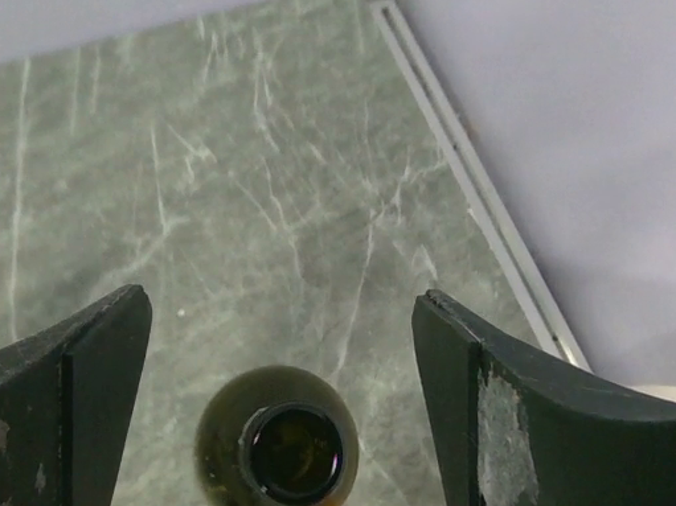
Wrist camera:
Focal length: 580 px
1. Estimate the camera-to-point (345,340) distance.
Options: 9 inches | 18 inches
18 inches
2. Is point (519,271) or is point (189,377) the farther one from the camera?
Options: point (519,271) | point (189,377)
point (519,271)
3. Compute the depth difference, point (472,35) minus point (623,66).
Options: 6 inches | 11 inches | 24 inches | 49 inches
6 inches
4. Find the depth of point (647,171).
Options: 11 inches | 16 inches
16 inches
